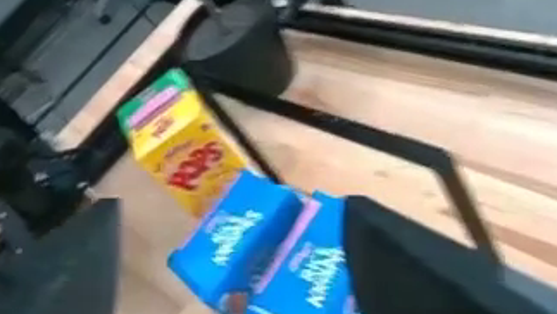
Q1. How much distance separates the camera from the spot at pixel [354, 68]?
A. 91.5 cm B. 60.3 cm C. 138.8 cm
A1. B.

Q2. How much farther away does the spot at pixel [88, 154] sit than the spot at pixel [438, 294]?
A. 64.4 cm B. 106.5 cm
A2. A.

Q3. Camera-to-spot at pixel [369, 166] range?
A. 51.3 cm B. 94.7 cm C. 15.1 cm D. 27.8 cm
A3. A.

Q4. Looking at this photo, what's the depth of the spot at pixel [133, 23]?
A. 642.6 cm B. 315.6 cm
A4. B.

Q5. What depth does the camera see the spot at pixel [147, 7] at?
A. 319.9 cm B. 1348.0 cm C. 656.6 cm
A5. A.

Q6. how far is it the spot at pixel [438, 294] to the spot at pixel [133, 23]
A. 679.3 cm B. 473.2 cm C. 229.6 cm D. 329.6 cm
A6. D.

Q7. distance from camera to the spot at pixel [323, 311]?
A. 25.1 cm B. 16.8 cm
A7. A.

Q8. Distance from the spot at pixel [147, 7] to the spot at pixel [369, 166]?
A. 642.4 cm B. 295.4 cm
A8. B.

